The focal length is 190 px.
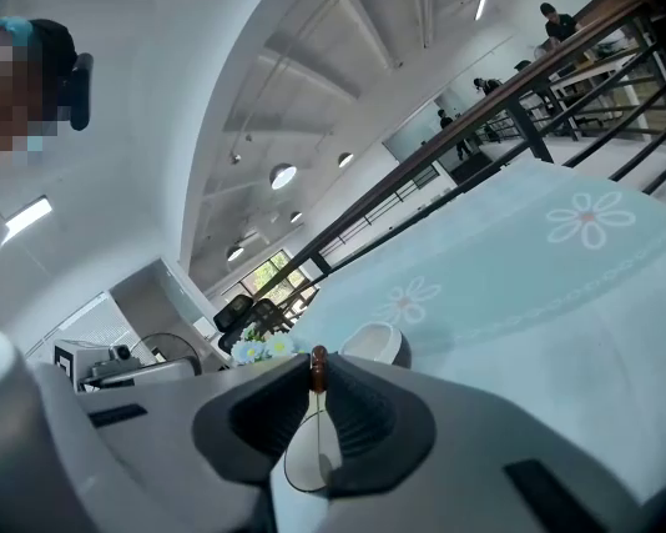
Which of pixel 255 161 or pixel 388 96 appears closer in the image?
pixel 255 161

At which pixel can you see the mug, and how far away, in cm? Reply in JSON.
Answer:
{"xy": [371, 340], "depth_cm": 27.3}

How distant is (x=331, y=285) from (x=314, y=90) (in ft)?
15.241

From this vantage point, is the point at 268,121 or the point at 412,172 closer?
the point at 412,172

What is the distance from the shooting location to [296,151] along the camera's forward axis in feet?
15.211

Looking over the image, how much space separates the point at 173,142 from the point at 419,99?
644.1cm

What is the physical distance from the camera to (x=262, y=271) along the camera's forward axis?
630.9 centimetres

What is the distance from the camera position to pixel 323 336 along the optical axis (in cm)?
53.0

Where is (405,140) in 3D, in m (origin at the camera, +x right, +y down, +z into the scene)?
(2.544, -4.220, 5.469)

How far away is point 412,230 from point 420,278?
0.365 m

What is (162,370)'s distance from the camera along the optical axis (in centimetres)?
12.1

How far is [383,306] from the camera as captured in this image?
1.440ft

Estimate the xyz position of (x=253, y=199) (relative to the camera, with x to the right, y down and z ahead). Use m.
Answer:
(-2.292, -1.963, 4.989)

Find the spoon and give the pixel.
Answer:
(317, 368)

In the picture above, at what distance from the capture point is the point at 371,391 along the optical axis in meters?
0.071

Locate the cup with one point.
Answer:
(296,468)

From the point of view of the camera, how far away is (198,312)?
2.319 meters

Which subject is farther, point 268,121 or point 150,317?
point 268,121

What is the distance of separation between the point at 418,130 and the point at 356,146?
2.188 meters

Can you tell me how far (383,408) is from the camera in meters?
0.066
